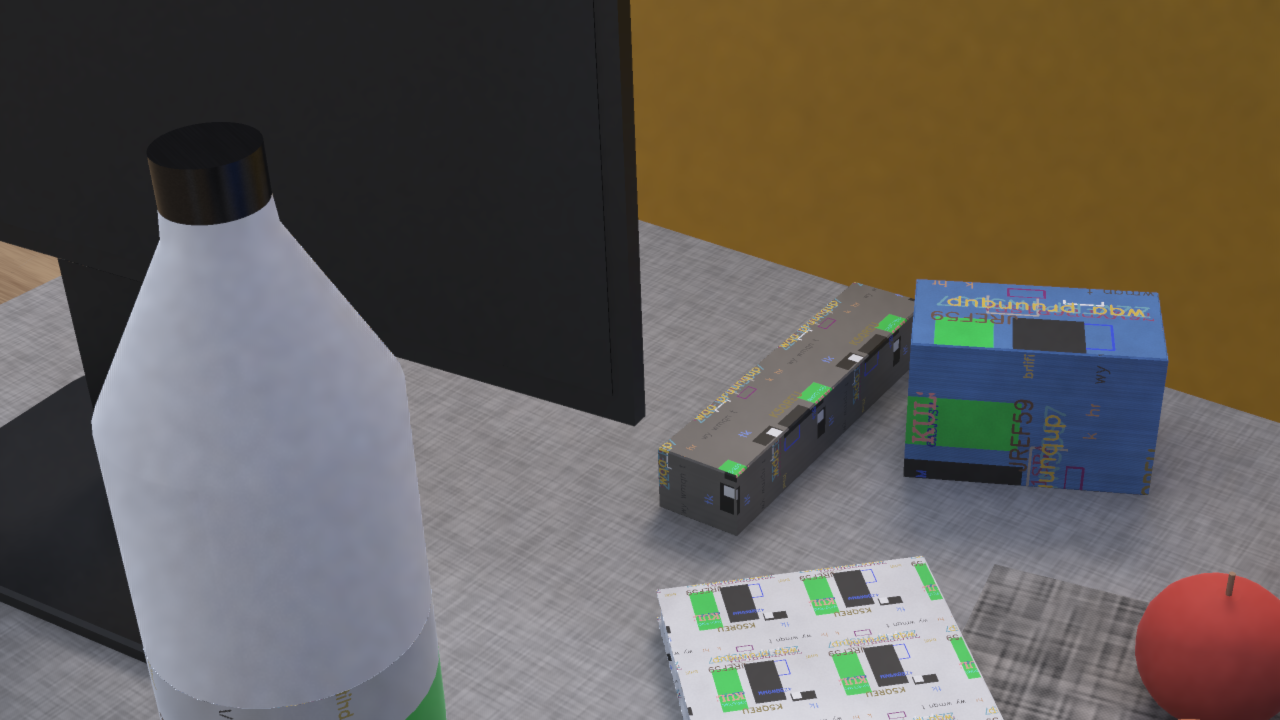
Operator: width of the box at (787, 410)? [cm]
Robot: Roughly 5.4 centimetres.
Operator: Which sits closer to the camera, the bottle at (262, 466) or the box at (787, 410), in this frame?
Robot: The bottle.
